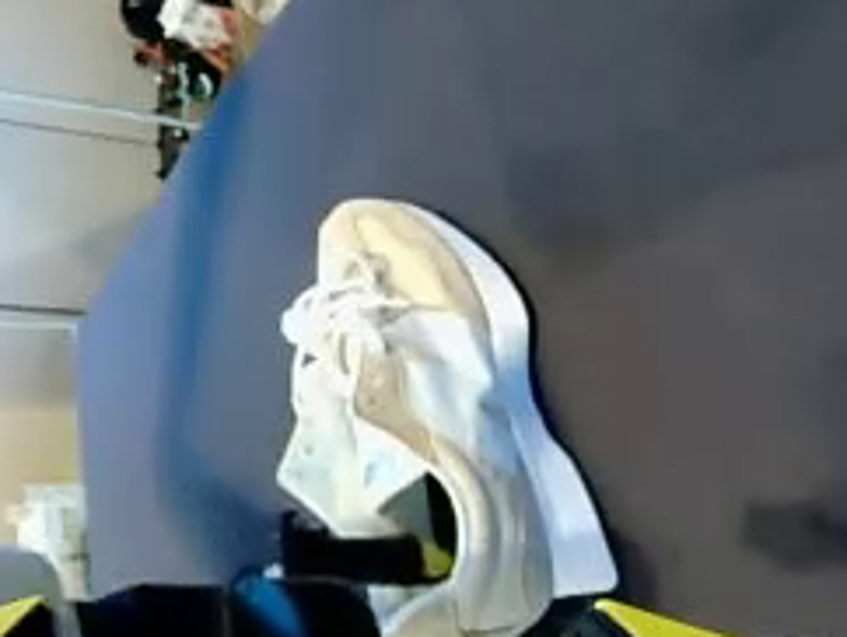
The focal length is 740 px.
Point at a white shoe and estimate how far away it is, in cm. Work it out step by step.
Location: (411, 327)
Endpoints: (277, 475), (528, 388)
Apparent span = √((528 - 277)² + (475 - 388)²) = 266 px
True span ≈ 13.8 cm
Depth = focal length × true span / apparent span = 740 × 13.8 / 266 = 38.4 cm
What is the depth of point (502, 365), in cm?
37.4
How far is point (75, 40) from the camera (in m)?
2.755
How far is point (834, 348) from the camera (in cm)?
24.8
